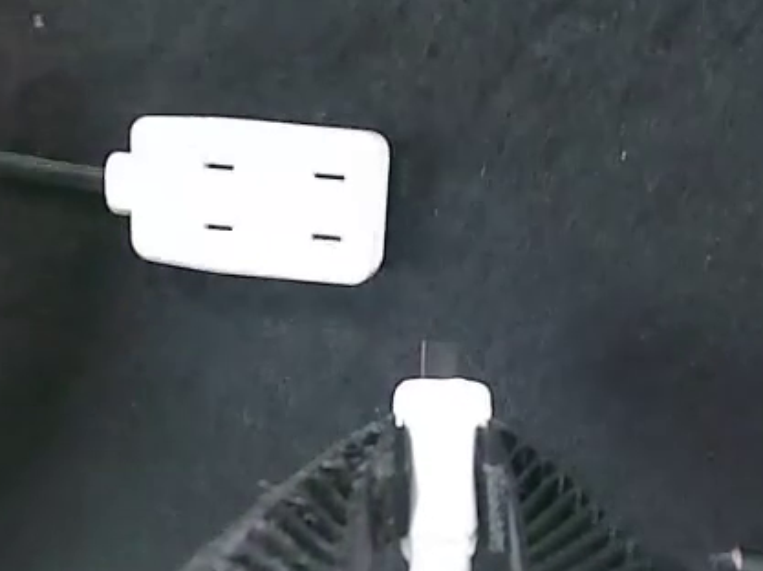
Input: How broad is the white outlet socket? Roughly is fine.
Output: ~3cm
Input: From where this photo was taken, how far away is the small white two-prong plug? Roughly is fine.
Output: ~13cm
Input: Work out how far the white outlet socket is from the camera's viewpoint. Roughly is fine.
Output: ~16cm
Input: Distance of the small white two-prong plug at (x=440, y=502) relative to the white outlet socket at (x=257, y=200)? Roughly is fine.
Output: ~7cm
